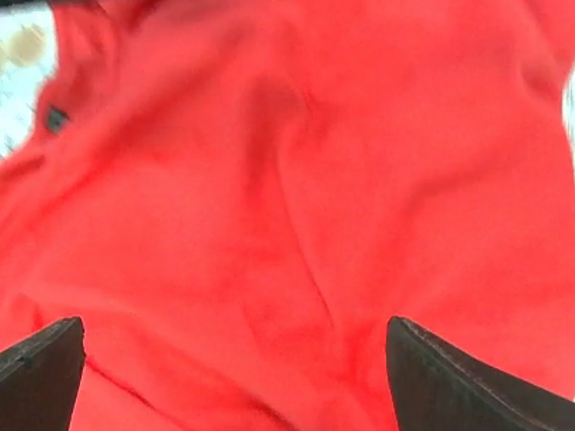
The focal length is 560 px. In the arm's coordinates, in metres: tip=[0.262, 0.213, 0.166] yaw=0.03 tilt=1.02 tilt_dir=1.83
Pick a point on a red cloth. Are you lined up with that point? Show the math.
Red cloth: at (312, 148)
Spot straight below the gripper: (333, 325)
Offset right in the image ≈ -0.007 m
Offset up in the image ≈ 0.087 m
Image right, in the arm's axes = (cos(yaw), sin(yaw)) = (cos(0.03), sin(0.03)) = (1.000, 0.030)
Image up, in the arm's axes = (-sin(yaw), cos(yaw)) = (-0.030, 1.000)
Move = offset right × image right + offset up × image up = -0.007 × (1.000, 0.030) + 0.087 × (-0.030, 1.000) = (-0.010, 0.087) m
Goal = tip + move = (0.262, 0.213) + (-0.010, 0.087) = (0.252, 0.300) m
Length of the move = √((-0.010)² + 0.087²) = 0.088 m
Lined up (within 0.02 m)? 0.088 ≥ 0.02, so no
